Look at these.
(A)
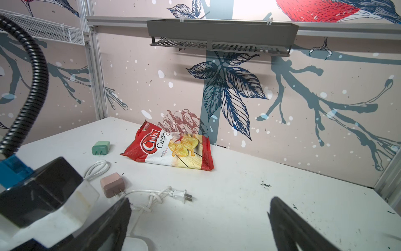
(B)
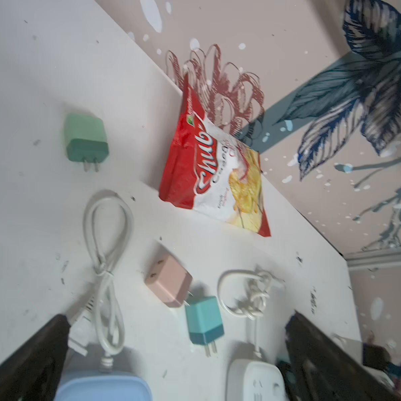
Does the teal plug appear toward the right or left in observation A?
left
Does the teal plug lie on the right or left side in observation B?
left
